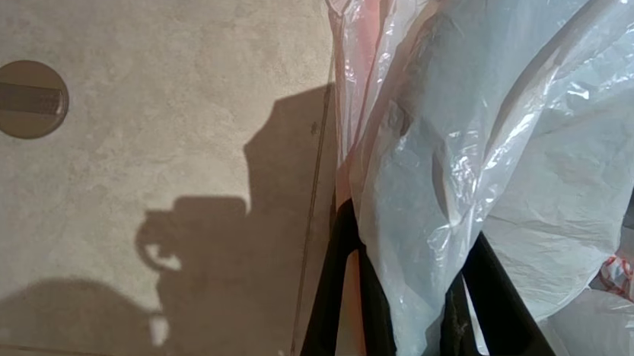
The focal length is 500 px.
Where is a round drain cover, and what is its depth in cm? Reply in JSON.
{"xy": [26, 92], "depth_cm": 37.1}
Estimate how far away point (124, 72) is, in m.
0.383
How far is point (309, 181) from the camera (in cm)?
39.4
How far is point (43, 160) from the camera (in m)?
0.373
